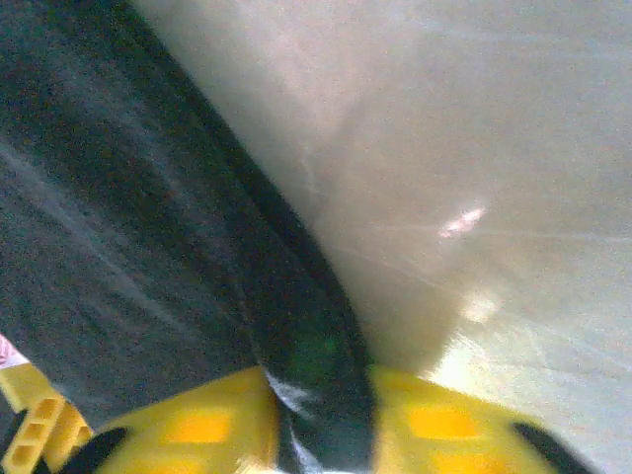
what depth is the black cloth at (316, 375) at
Maybe 7.9 cm.
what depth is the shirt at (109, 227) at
Maybe 8.0 cm.
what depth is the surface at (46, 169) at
Maybe 7.7 cm.
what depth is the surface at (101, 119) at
Maybe 6.9 cm.
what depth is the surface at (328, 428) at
Maybe 8.3 cm.
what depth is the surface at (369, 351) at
Maybe 8.4 cm.
